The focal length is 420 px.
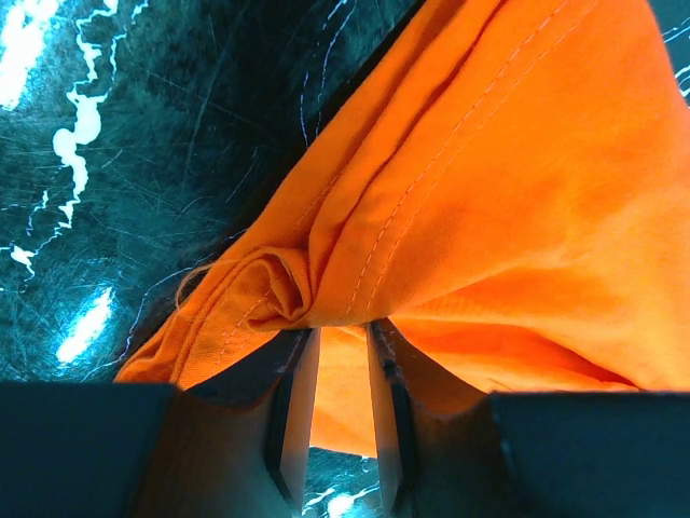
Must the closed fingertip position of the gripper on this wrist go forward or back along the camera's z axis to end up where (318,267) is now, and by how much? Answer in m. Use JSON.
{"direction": "back", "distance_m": 0.024}

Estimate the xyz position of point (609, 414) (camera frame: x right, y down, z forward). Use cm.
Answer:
(2.1, 1.2, 3.2)

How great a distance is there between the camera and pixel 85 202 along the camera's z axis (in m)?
0.104

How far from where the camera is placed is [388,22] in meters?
0.091

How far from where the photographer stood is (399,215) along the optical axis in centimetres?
12.1

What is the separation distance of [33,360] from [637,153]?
7.89 inches

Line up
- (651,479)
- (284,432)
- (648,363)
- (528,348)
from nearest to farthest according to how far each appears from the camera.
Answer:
1. (651,479)
2. (284,432)
3. (528,348)
4. (648,363)

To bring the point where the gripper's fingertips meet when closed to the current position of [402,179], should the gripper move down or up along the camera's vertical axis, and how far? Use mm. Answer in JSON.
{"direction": "up", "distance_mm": 42}

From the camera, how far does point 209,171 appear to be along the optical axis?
0.345ft

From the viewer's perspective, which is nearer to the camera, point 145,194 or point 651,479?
point 651,479

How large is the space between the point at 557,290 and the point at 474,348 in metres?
0.041

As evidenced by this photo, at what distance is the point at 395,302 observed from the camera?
136 millimetres

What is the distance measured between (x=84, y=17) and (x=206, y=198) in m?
0.045

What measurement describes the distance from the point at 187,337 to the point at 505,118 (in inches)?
4.53

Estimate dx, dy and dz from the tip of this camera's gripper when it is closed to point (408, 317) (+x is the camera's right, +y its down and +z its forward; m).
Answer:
(0.025, 0.001, 0.006)

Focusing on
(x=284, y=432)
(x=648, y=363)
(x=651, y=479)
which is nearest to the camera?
(x=651, y=479)

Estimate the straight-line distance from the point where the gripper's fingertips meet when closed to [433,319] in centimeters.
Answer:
4.0

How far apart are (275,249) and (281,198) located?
16 millimetres

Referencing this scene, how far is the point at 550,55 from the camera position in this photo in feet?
0.334

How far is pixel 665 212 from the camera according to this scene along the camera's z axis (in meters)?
0.143

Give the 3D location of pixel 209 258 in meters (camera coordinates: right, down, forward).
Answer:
(-0.041, -0.001, 0.124)

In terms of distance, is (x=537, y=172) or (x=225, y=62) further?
(x=537, y=172)

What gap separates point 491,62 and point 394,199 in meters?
0.041

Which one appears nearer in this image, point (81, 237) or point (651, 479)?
point (651, 479)

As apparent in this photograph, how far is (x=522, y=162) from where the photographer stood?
122 mm

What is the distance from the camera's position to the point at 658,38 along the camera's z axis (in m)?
0.101

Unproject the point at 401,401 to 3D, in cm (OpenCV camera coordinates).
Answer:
(0.9, 2.4, 7.2)
